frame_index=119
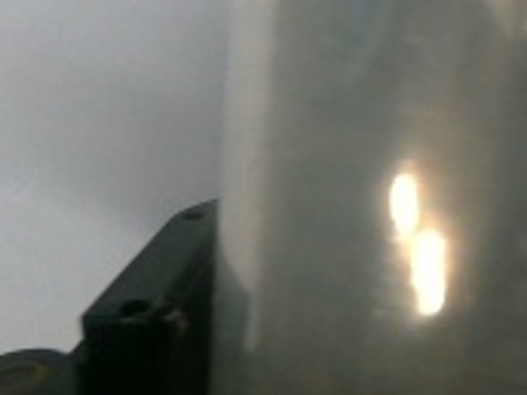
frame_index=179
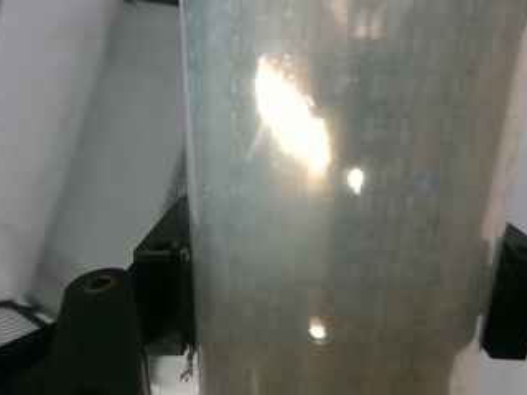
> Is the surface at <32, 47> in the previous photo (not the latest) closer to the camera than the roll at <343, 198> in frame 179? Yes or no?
no
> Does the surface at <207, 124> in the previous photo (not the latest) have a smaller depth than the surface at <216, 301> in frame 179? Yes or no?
no
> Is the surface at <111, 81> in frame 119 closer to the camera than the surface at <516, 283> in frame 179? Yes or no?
no
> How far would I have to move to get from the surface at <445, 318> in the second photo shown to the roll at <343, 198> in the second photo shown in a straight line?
0.030 metres
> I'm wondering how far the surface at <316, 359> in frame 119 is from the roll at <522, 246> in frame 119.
0.022 metres
